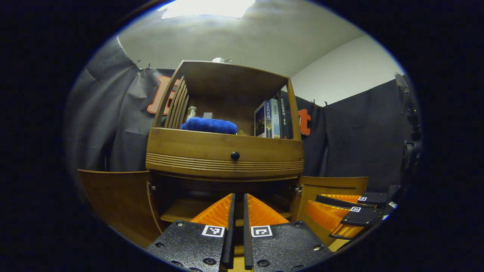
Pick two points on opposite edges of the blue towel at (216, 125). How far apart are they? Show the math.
Actual size ≈ 17.9 cm
Edge pixels: (185, 122), (237, 127)
Size in pixels = sqrt((237 - 185)^2 + (127 - 122)^2) = 52 px
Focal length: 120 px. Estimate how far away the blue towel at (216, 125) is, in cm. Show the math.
Depth = focal length * actual size / size in pixels = 120 * 17.9 / 52 = 41.3 cm
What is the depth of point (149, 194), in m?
0.252
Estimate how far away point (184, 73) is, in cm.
56.1
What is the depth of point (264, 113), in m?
0.610
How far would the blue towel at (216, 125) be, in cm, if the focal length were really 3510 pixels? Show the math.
Depth = focal length * actual size / size in pixels = 3510 * 17.9 / 52 = 1208.2 cm
